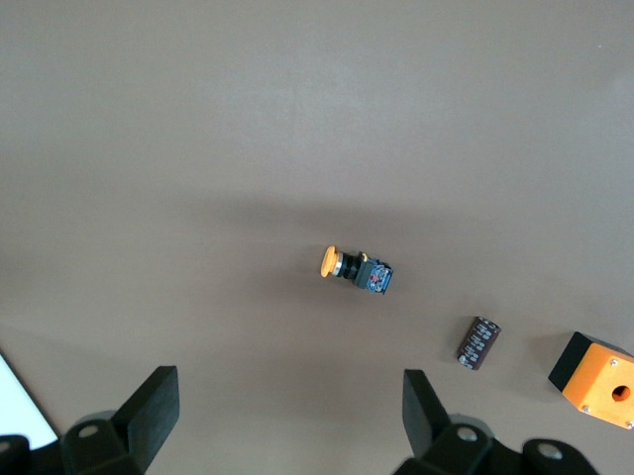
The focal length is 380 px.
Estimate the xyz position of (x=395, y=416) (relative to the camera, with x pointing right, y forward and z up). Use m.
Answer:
(0.105, 0.525, -0.244)

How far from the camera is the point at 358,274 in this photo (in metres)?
0.452

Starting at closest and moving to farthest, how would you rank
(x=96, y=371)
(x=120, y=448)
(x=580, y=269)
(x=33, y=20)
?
(x=120, y=448) → (x=33, y=20) → (x=580, y=269) → (x=96, y=371)

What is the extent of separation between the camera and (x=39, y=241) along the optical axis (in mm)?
475

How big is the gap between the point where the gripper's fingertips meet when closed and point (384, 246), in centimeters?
32.5

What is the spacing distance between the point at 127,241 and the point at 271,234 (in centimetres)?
18.1

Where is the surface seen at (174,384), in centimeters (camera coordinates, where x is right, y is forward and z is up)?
(-5.6, 14.8, -5.7)

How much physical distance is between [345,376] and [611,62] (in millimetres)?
486

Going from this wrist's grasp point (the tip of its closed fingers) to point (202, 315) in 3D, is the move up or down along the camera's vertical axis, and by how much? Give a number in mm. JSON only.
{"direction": "down", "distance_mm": 39}

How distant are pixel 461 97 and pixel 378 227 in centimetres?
17.4

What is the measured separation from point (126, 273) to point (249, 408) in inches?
9.60

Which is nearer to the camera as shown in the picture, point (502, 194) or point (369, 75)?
point (369, 75)

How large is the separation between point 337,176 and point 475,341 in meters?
0.267

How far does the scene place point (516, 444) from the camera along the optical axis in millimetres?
533

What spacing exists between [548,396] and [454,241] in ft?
0.854

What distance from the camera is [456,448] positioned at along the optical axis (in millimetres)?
98

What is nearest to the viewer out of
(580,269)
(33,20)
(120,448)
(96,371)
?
(120,448)

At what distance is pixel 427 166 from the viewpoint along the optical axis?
17.68 inches

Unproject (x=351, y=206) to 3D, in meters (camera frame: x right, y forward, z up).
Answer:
(0.038, 0.461, 0.039)

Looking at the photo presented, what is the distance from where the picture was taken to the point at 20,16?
41.8cm

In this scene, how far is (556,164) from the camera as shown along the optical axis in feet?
1.464

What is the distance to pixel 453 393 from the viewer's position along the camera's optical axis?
1.694 ft

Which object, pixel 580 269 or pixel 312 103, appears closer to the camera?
pixel 312 103

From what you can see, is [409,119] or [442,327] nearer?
[409,119]

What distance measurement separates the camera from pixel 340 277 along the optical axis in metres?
0.481

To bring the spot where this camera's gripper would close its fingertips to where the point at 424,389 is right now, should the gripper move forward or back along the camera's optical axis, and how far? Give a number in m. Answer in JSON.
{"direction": "back", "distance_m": 0.035}

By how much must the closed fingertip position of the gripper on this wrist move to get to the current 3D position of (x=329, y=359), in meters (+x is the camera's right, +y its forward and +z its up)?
(0.024, 0.343, -0.100)
